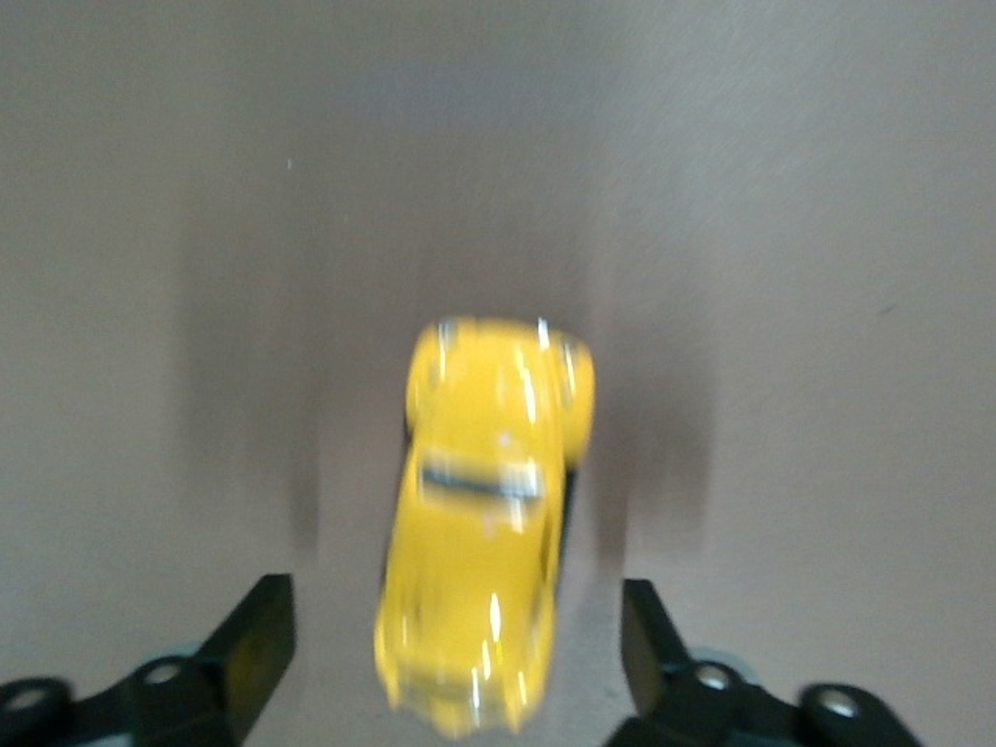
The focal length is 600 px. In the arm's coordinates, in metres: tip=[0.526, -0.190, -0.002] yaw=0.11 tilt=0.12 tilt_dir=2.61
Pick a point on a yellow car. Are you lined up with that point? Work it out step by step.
Yellow car: pixel (484, 522)
Going straight down, the gripper lands at: (462, 595)
Offset right in the picture ≈ 0.010 m
Offset up in the picture ≈ 0.029 m
Picture right, in the arm's axes = (cos(yaw), sin(yaw)) = (cos(0.11), sin(0.11)) = (0.994, 0.110)
Picture up, in the arm's axes = (-sin(yaw), cos(yaw)) = (-0.110, 0.994)
Move = offset right × picture right + offset up × picture up = 0.010 × (0.994, 0.110) + 0.029 × (-0.110, 0.994) = (0.007, 0.030) m
Target = tip + move = (0.526, -0.190) + (0.007, 0.030) = (0.533, -0.160) m
Distance to move = √(0.007² + 0.030²) = 0.031 m
Lined up (within 0.02 m)? 0.031 ≥ 0.02, so no
